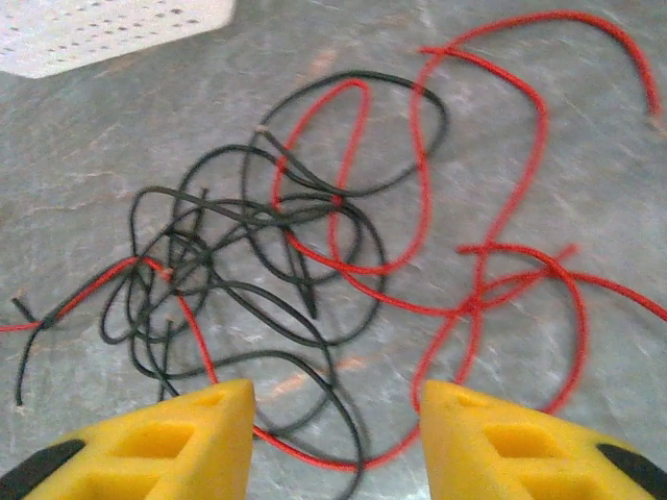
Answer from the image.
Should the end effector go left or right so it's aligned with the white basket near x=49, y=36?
Left.
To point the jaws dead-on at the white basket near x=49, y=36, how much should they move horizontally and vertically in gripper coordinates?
17.9 centimetres left, 8.0 centimetres up.
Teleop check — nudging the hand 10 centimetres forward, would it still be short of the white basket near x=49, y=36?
Yes.
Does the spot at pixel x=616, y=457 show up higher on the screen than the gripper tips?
No.
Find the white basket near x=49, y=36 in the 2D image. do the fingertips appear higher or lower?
Lower.
